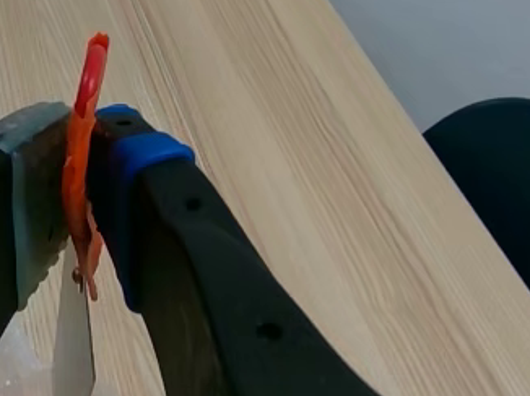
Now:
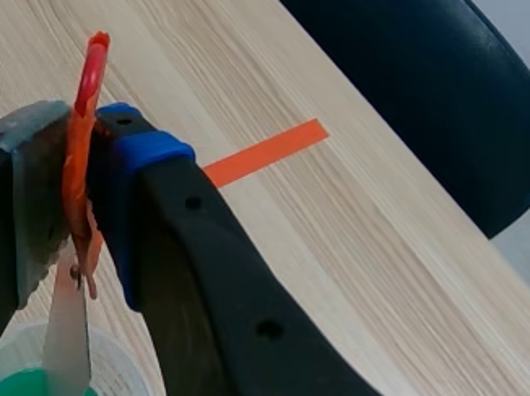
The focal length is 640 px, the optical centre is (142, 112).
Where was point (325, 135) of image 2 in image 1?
out of view
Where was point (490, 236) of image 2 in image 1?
out of view
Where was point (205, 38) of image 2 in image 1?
[428, 325]
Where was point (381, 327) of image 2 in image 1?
out of view
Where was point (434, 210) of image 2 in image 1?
out of view
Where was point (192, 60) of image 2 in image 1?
[411, 358]
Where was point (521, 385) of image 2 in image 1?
out of view
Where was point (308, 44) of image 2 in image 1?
out of view
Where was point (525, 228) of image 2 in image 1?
out of view
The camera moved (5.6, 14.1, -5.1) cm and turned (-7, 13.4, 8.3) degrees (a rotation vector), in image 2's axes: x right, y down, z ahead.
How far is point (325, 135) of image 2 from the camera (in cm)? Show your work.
In image 1: out of view, so can't triangulate
Estimated depth ≈ 53.8 cm
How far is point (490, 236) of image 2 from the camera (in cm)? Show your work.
In image 1: out of view, so can't triangulate
Estimated depth ≈ 51.6 cm
